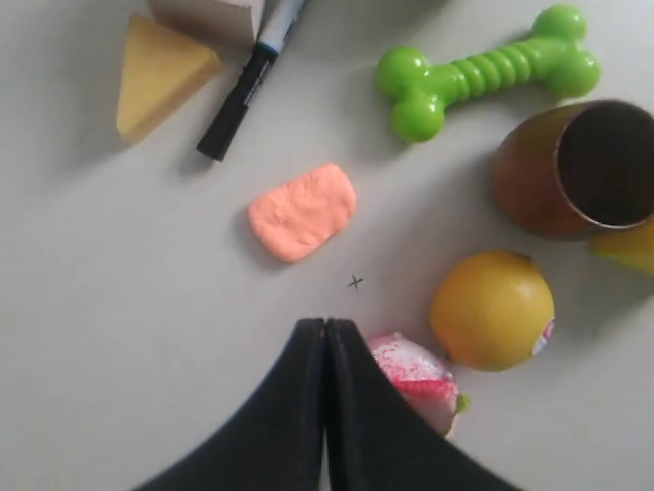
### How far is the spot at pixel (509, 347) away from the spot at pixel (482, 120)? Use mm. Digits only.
147

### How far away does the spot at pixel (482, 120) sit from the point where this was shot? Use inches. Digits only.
13.0

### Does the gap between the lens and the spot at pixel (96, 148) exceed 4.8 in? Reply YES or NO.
YES

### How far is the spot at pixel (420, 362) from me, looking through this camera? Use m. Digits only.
0.279

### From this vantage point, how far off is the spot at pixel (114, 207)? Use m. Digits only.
0.301

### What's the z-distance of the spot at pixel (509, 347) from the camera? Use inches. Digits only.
10.4

